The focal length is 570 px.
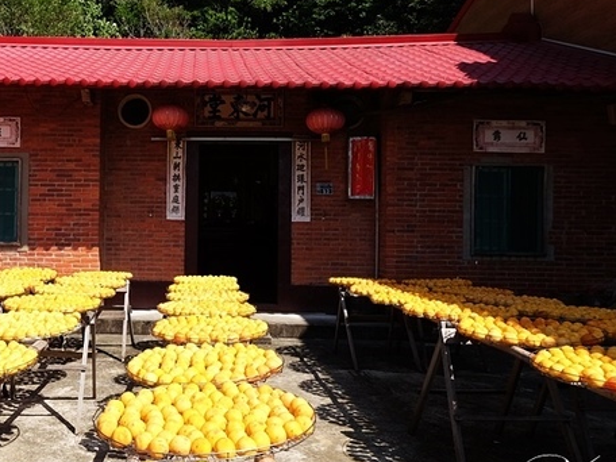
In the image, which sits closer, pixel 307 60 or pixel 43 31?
pixel 307 60

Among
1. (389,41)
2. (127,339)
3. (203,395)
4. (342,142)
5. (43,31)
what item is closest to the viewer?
(203,395)

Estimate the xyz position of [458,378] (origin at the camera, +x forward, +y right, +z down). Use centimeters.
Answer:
(734, 164, 174)

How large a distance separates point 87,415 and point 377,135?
654cm

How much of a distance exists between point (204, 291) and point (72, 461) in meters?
2.80

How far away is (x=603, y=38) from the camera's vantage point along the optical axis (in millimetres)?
10710

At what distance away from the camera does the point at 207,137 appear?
9.21m

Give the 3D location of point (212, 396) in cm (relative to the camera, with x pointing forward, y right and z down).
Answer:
(321, -56, 94)

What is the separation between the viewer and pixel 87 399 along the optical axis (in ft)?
17.7

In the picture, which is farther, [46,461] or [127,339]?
[127,339]

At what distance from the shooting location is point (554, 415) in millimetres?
4999

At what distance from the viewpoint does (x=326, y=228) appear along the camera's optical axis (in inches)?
378

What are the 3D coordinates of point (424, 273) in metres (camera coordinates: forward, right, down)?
(9.47, 1.65, 0.65)

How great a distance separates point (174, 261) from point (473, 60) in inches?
233

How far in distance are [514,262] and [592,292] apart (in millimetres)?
1056

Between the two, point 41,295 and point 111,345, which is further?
point 111,345

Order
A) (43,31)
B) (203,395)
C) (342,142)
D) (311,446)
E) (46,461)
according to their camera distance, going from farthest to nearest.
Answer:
(43,31), (342,142), (311,446), (46,461), (203,395)

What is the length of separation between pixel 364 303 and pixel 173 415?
6.89m

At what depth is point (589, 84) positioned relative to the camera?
360 inches

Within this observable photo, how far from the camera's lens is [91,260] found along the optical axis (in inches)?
333

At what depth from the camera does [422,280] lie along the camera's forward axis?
8561mm

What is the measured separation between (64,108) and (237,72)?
2.82m

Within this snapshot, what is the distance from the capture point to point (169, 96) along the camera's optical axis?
8884 mm
